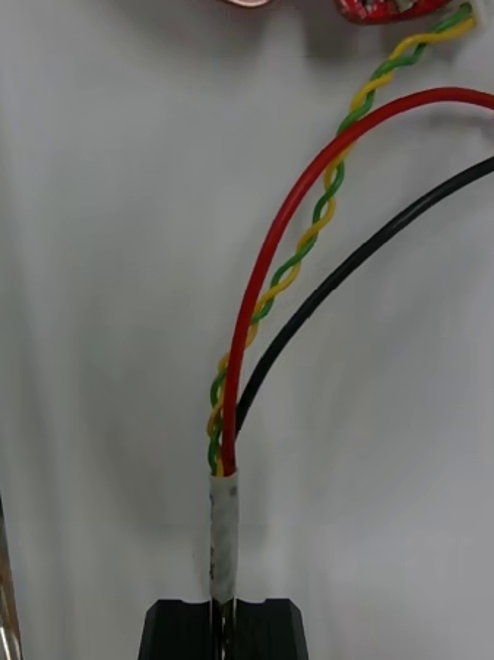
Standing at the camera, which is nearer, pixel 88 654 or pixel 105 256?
pixel 105 256

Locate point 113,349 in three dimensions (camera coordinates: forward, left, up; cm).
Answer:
(10.3, 2.4, -0.3)

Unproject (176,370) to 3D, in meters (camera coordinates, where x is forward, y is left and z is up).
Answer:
(0.104, 0.013, -0.007)

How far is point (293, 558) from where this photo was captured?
11.4 cm

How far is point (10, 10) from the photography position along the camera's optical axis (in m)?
0.088

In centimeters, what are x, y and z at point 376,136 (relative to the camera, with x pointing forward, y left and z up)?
(9.1, -2.0, 3.0)

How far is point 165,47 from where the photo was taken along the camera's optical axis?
0.089 m

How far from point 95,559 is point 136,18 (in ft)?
0.327

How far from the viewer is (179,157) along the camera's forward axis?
0.093 meters

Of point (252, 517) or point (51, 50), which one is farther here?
point (252, 517)

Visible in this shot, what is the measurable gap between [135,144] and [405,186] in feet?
0.144

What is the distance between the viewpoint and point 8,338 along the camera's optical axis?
103 millimetres

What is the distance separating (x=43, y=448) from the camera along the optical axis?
10.9 centimetres

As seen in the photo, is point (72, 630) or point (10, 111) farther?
point (72, 630)

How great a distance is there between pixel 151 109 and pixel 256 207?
0.90 inches

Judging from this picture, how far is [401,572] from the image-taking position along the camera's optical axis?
0.375 ft

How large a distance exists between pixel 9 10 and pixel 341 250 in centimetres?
6.4

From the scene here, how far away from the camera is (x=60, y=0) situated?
0.087 metres

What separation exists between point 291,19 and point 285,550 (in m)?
0.094

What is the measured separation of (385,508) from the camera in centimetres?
11.0

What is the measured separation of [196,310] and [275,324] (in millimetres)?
14
